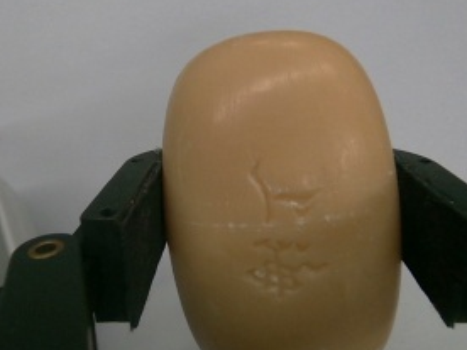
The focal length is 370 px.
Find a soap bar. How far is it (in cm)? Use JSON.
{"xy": [280, 175], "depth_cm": 7.6}
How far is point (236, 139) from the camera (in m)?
0.08
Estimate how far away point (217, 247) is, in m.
0.08
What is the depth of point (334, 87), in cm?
8.2
